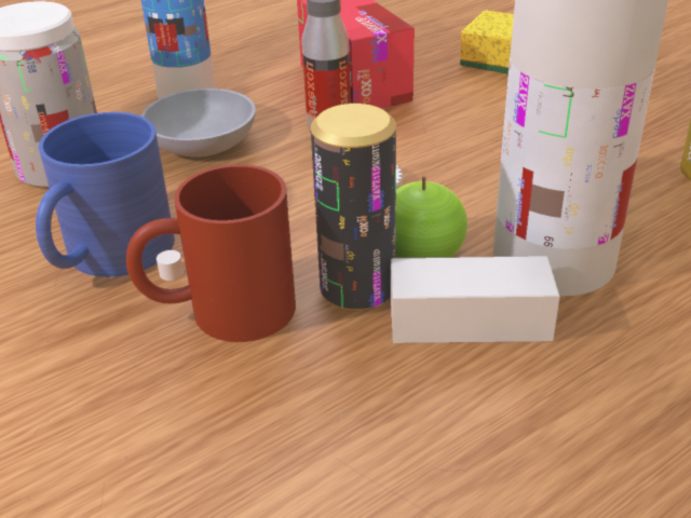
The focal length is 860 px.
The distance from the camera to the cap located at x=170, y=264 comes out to 24 inches.
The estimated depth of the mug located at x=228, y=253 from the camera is 21 inches.
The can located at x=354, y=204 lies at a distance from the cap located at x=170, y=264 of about 6 inches.
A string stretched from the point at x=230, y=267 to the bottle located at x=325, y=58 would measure 12 inches.
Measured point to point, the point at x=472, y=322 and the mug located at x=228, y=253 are 6 inches apart.
